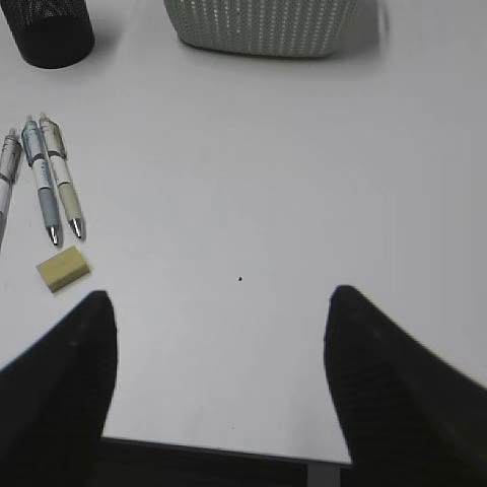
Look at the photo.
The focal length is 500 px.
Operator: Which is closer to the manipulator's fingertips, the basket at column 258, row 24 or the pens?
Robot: the pens
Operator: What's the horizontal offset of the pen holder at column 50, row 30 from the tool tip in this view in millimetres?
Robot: 148 mm to the left
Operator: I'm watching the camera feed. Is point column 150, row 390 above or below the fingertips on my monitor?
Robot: below
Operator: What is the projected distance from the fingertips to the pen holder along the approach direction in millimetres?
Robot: 385 mm
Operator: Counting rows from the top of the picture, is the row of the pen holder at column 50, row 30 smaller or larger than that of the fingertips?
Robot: smaller
